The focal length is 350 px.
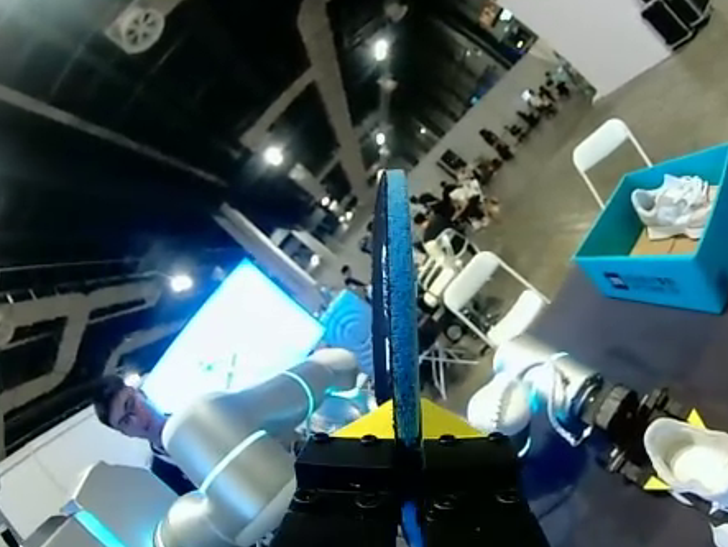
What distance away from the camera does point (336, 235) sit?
24.096 feet

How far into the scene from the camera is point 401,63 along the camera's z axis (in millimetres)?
6622

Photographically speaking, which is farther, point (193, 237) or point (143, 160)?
point (193, 237)

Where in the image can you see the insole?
(395, 280)

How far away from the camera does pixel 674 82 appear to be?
2.324 m

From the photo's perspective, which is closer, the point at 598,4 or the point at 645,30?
the point at 645,30

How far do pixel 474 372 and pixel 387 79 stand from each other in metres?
6.523

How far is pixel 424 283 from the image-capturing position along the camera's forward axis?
3404mm

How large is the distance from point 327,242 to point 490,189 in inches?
138.97

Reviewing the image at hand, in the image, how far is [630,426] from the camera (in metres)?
0.320

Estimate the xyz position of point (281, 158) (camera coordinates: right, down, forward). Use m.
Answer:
(-1.688, -2.278, 6.548)

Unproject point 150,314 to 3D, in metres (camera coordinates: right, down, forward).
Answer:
(-4.226, 0.782, 5.838)

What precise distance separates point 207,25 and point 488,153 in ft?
18.927

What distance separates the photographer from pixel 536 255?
3.271m

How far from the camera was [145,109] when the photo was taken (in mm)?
3671

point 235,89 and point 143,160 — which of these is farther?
point 235,89

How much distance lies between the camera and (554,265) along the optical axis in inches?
109.27

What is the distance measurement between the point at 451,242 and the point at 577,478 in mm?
4182
